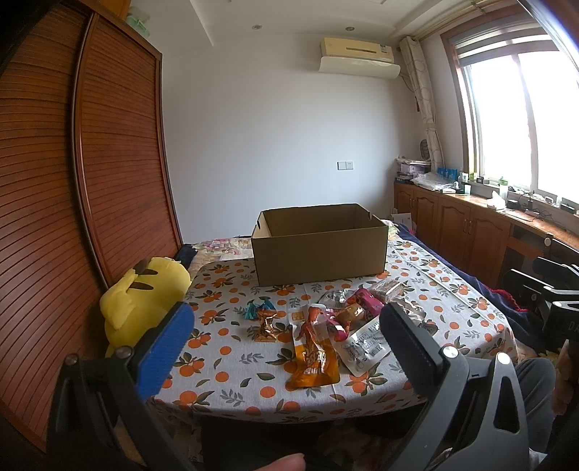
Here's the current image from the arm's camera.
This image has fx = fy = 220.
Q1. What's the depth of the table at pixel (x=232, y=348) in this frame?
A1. 1.1 feet.

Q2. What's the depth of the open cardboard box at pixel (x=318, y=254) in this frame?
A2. 1.5 feet.

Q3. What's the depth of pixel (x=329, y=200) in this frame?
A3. 7.5 feet.

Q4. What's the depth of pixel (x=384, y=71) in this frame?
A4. 5.4 feet.

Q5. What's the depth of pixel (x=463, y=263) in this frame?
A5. 4.3 feet.

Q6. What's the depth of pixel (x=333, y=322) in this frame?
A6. 1.1 feet.

